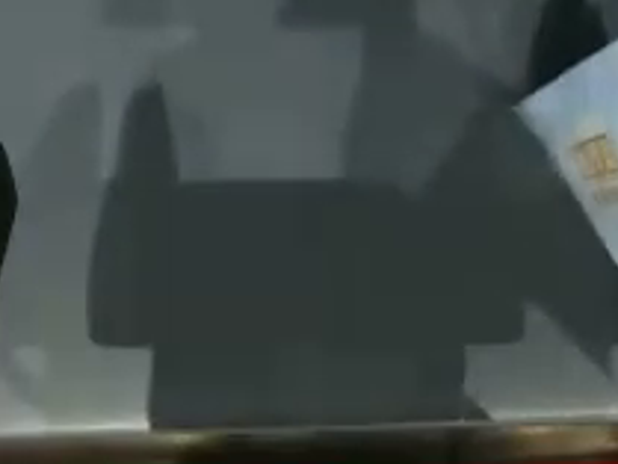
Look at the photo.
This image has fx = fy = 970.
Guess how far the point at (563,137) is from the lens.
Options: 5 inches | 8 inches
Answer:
8 inches
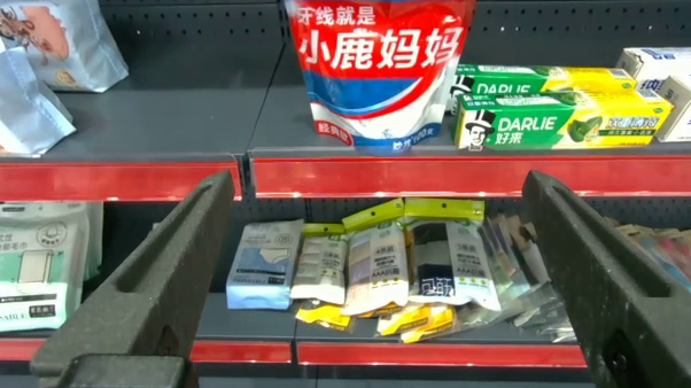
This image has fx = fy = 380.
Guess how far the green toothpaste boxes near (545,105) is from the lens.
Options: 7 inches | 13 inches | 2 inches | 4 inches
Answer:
13 inches
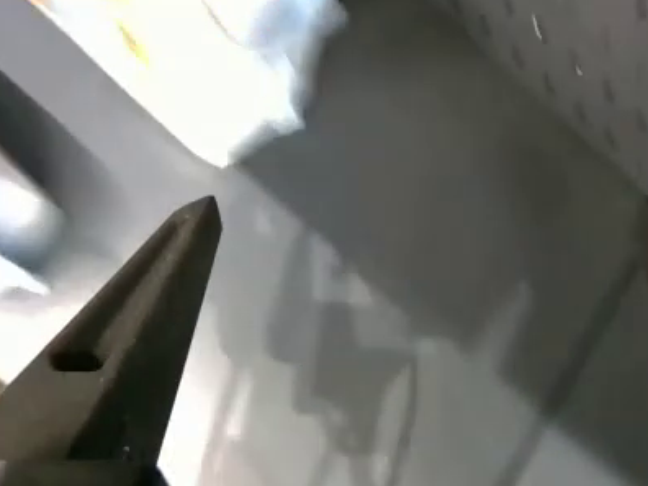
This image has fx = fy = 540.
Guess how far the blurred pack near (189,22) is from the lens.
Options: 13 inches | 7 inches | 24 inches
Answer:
7 inches
